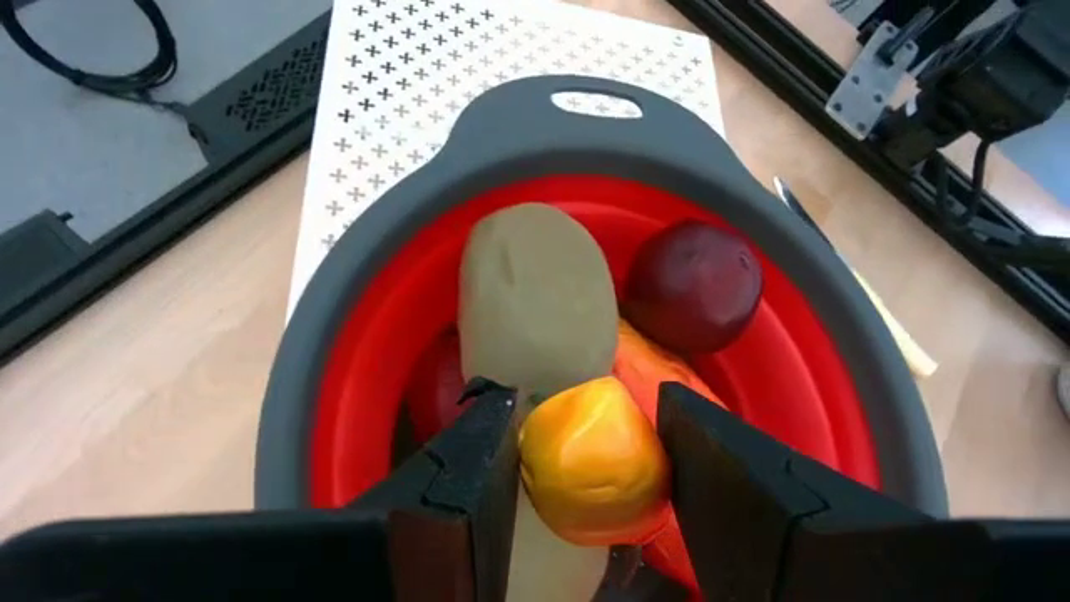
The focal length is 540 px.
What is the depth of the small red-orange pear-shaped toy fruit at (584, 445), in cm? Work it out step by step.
Actual span ≈ 2.7 cm
Edges: (561, 394), (627, 542)
Apparent span = √((627 - 561)² + (542 - 394)²) = 162 px
Distance = focal length × actual span / apparent span = 540 × 2.7 / 162 = 9.0 cm
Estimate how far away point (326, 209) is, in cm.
22.6
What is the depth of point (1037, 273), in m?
0.533
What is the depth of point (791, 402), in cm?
20.5
